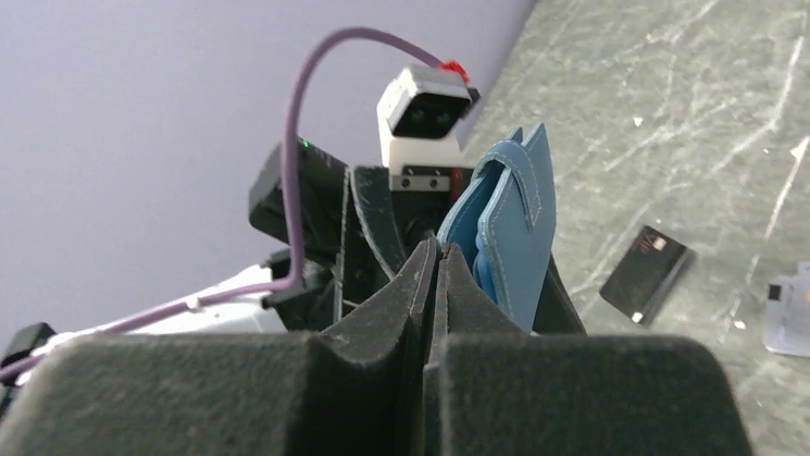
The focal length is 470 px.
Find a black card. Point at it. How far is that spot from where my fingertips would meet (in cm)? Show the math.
Where the fingertips would meet: at (439, 252), depth ≈ 14.9 cm
Black card: at (636, 287), depth ≈ 45.8 cm
Ahead = object depth − fingertip depth = 45.8 − 14.9 = 30.9 cm
Right of the fingertips ≈ 18.0 cm
Down from the fingertips ≈ 7.4 cm
Straight-line distance = √(ahead² + right² + down²) = √(30.9² + 18.0² + 7.4²) = 36.5 cm
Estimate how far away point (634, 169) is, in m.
0.54
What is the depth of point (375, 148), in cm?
77.5
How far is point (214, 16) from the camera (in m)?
0.62
